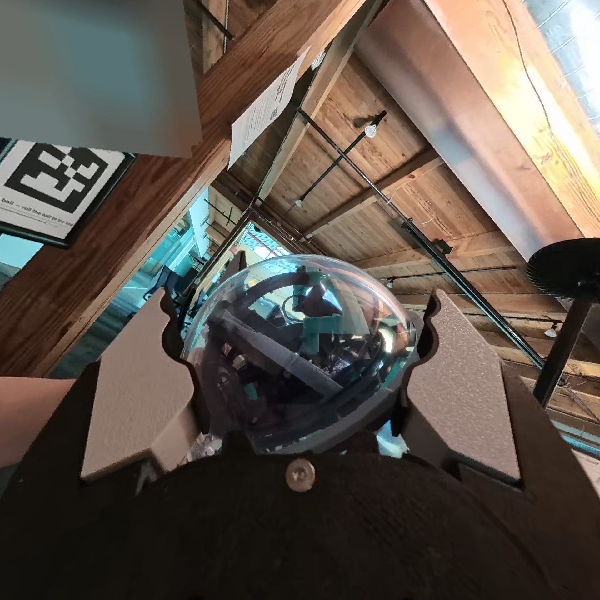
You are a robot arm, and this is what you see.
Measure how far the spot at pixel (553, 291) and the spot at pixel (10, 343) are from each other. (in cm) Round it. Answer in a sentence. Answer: It comes to 191cm.
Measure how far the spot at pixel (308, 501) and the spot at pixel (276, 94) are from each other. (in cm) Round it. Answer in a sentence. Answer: It comes to 118cm.
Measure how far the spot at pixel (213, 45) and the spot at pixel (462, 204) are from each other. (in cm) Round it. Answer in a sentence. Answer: It comes to 333cm.
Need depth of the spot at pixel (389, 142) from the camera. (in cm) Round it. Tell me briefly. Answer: About 278cm.
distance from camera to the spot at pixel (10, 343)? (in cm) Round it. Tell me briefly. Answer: Estimated at 65cm.
